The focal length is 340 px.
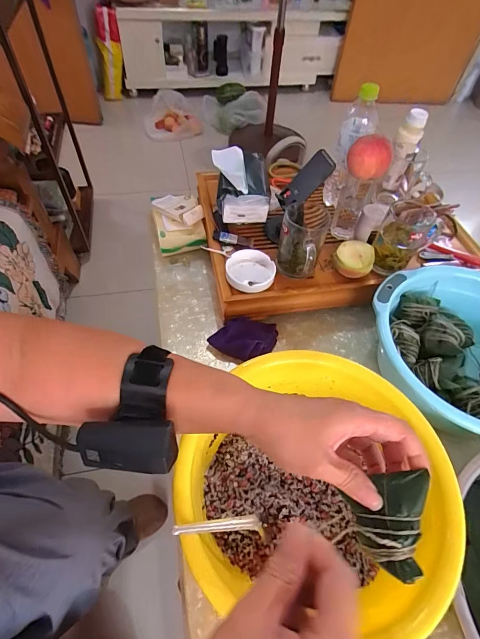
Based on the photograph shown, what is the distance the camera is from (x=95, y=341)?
28.1cm

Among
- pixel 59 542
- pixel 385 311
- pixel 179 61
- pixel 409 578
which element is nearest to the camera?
pixel 409 578

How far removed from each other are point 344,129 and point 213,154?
253 millimetres

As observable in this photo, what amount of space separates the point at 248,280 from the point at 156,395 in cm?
37.3

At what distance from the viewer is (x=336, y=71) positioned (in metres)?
2.113

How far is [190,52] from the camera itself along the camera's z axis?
74.61 inches

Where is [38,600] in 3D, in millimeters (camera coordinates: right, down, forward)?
(-213, 299, 353)

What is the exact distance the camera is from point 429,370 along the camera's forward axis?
50.7cm

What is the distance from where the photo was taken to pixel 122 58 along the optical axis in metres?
1.795

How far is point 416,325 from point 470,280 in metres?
0.125

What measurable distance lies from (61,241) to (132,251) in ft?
1.413

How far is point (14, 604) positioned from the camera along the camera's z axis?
343mm

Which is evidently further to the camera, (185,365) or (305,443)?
(185,365)

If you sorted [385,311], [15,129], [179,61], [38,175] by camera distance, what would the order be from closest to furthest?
[385,311], [15,129], [38,175], [179,61]

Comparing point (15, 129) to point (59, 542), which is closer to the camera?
point (59, 542)

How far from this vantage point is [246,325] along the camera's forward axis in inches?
23.31

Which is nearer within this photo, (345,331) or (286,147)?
(345,331)

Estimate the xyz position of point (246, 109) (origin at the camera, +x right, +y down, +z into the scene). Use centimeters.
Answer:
(3.8, -112.1, 183.9)

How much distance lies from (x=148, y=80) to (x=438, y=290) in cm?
207.6

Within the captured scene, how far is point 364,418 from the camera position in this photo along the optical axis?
254mm

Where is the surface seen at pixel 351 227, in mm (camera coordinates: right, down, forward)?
(225, -185, 688)

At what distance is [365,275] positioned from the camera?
61.9cm

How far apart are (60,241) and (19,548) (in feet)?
3.082
